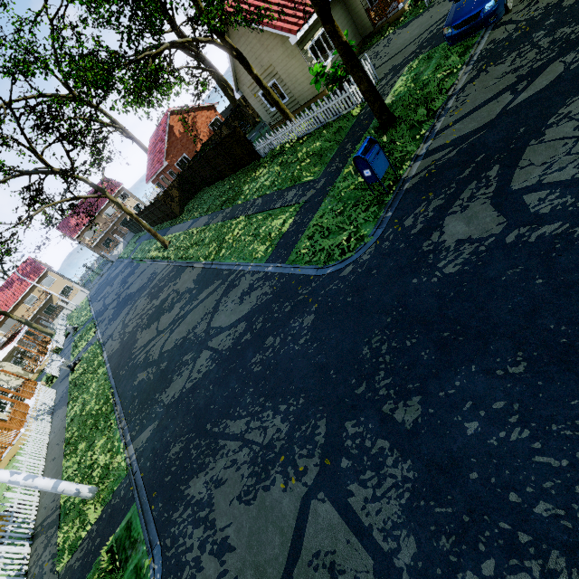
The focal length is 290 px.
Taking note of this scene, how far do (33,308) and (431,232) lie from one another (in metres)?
61.5

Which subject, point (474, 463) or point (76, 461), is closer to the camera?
point (474, 463)

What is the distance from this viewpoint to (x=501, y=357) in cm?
375

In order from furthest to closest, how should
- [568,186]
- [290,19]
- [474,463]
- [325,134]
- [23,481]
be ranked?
[290,19] > [325,134] > [23,481] > [568,186] > [474,463]

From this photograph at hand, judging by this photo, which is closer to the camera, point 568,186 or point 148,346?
point 568,186

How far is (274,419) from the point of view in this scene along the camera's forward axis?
5.66m

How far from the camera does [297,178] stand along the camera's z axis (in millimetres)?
12305

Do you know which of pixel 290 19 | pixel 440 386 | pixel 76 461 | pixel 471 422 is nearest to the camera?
pixel 471 422

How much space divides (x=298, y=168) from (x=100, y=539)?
13729 millimetres

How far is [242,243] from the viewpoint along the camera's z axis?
12.5 m

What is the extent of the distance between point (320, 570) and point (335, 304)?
4293 mm

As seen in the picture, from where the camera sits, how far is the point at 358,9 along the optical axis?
16.9 m

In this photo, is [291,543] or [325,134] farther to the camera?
[325,134]

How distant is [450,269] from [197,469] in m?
6.51

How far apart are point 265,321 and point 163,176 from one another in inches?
1496

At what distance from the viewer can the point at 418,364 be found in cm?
441

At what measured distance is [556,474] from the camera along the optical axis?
2.86 metres

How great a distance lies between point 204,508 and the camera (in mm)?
5520

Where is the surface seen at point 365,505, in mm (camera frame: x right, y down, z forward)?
(1001, 2824, 3789)

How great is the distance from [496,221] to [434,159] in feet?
9.63

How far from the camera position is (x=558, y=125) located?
17.3 ft

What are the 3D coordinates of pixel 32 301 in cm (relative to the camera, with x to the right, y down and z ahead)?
(-4412, 209, 4962)

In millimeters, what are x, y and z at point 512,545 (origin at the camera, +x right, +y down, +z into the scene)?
(2148, 2462, 2789)
